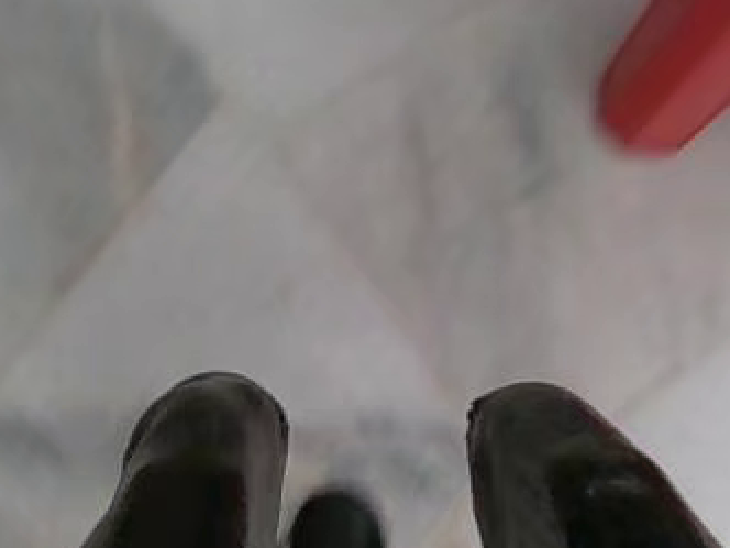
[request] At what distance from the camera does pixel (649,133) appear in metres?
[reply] 0.638 meters
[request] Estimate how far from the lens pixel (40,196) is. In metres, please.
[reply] 0.687 meters
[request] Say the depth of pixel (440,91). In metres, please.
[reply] 0.687 meters
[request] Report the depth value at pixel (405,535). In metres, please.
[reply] 0.636 meters
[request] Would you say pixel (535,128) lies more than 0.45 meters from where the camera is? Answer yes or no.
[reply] yes
